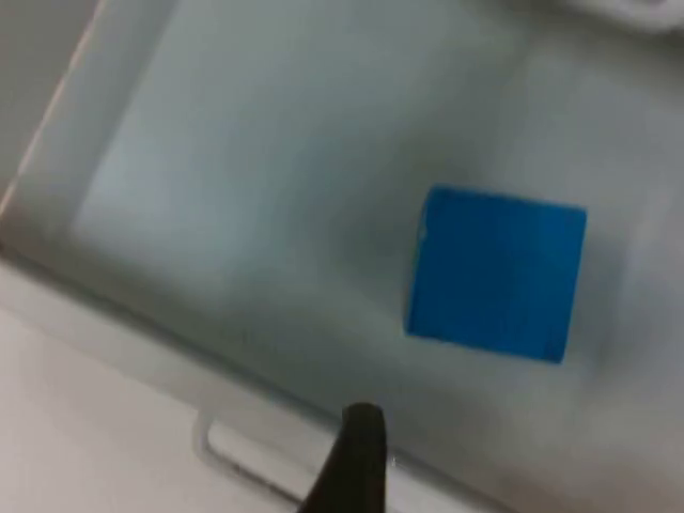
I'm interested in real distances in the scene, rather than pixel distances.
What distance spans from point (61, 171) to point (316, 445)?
158 mm

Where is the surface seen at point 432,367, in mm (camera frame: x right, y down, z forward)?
(36, 36, 257)

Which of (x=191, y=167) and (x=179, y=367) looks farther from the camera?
(x=191, y=167)

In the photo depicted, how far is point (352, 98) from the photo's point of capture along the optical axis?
25.5 centimetres

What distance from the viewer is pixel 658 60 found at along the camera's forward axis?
0.24 m

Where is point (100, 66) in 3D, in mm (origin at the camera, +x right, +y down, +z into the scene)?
(-98, -85, 269)

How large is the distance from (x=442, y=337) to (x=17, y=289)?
12.8 centimetres

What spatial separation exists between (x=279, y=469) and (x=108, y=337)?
0.09 metres

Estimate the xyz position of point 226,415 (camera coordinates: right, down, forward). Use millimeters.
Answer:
(-35, 43, 201)

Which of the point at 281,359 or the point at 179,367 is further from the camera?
the point at 281,359

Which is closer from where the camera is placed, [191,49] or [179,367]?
[179,367]

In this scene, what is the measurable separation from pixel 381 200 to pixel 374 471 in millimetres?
178

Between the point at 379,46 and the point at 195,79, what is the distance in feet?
0.24

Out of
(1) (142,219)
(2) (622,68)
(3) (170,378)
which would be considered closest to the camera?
(3) (170,378)

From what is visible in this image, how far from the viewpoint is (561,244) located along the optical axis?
203 mm

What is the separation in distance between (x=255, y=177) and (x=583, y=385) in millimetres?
153

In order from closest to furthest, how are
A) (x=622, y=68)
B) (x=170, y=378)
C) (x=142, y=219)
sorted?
(x=170, y=378), (x=622, y=68), (x=142, y=219)

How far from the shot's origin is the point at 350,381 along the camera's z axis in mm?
257

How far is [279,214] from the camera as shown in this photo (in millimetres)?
263

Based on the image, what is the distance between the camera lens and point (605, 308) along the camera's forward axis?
259 millimetres

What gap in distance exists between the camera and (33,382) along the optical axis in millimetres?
260

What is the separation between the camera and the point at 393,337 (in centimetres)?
25.9

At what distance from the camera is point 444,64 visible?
249mm
